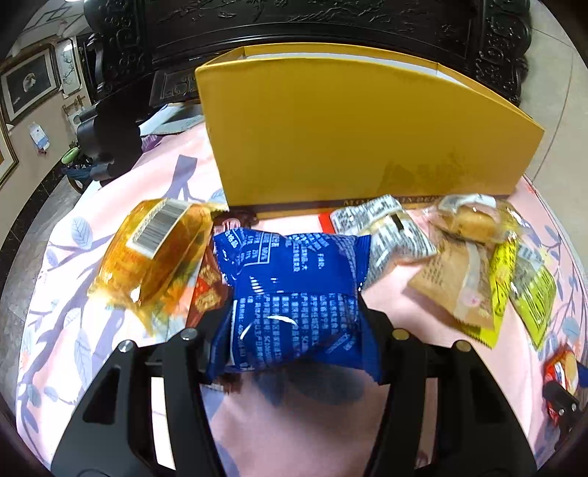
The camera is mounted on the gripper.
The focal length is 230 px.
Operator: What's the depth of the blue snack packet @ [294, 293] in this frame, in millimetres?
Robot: It's 95 mm away.
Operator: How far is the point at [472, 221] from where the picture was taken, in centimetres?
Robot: About 11.6 cm from the camera.
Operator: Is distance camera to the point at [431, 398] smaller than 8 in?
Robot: yes
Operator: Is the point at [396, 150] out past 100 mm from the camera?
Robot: yes
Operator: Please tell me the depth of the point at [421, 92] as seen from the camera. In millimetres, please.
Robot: Roughly 98 mm.
